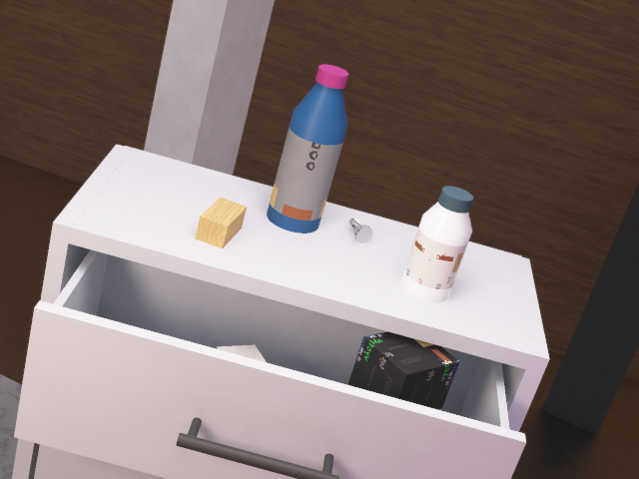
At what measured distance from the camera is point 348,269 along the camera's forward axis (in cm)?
100.7

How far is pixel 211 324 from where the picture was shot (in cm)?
108.7

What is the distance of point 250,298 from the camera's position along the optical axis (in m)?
1.070

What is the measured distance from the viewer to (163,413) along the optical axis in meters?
0.879

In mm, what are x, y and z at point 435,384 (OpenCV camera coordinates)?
(107, 133, 952)

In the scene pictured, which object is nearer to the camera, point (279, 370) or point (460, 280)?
point (279, 370)

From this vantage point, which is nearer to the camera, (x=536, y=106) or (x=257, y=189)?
(x=257, y=189)

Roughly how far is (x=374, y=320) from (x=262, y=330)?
6.87 inches

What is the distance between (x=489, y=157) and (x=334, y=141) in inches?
109.80

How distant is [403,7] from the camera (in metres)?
3.606

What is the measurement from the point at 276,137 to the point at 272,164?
0.110m

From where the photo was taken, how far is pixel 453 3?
3.558 metres

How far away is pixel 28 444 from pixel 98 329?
26.4cm

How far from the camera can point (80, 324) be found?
0.850 metres

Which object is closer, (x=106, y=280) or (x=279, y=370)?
(x=279, y=370)

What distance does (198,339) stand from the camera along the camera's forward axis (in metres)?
1.096

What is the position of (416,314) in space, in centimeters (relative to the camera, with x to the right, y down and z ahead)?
(9.0, 7.0, 96.2)
